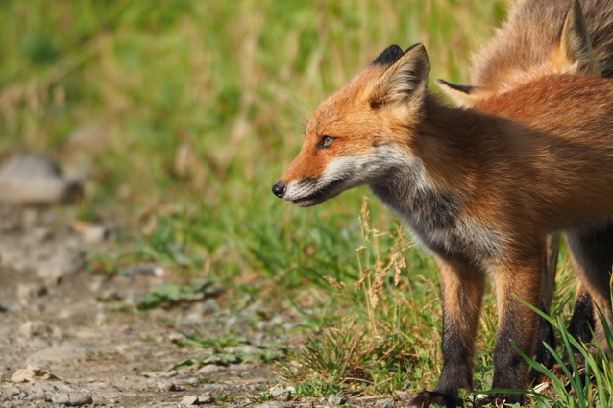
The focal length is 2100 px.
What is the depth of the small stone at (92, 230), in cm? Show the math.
Endpoints: (71, 225), (112, 231)
Real span ≈ 29.3 cm
Span in pixels = √((112 - 71)² + (231 - 225)²) = 41 px
Distance from the camera = focal length · real span / span in pixels = 2100 · 29.3 / 41 = 1500.7 cm
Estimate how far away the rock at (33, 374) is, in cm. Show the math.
Endpoints: (8, 381), (58, 377)
Real span ≈ 22.7 cm
Span in pixels = √((58 - 8)² + (381 - 377)²) = 50 px
Distance from the camera = focal length · real span / span in pixels = 2100 · 22.7 / 50 = 953.4 cm
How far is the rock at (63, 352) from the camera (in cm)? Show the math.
Endpoints: (26, 360), (91, 348)
Real span ≈ 32.5 cm
Span in pixels = √((91 - 26)² + (360 - 348)²) = 66 px
Distance from the camera = focal length · real span / span in pixels = 2100 · 32.5 / 66 = 1034.1 cm
